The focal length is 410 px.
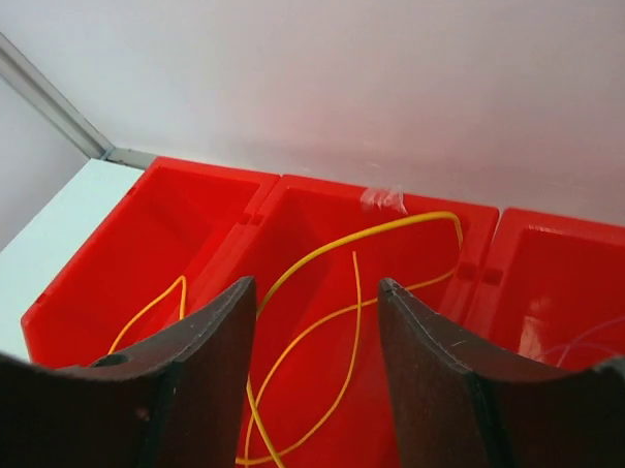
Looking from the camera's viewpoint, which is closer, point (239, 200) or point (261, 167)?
point (239, 200)

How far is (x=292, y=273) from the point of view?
0.24 metres

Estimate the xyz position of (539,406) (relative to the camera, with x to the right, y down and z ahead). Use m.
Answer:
(0.026, 0.020, 0.045)

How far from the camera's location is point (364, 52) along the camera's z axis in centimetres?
21.4

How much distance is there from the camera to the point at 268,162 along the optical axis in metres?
0.38

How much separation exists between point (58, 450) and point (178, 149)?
451 mm

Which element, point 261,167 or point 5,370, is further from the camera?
point 261,167

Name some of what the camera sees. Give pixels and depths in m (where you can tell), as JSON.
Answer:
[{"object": "red tray", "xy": [263, 207], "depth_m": 0.224}, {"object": "thin bluish wire", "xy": [603, 323]}]

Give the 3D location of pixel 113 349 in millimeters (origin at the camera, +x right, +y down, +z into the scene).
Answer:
(-144, 83, 290)

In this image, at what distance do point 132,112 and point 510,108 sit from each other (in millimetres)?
389

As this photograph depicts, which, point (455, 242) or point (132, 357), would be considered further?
point (455, 242)

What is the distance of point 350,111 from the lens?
259 millimetres

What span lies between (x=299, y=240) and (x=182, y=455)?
6.79 inches

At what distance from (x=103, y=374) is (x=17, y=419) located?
0.03 metres

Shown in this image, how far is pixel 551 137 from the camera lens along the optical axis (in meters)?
0.20

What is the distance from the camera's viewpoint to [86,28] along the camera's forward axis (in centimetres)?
34.5

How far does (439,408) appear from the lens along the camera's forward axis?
7.2 centimetres

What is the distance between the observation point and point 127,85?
0.39 metres
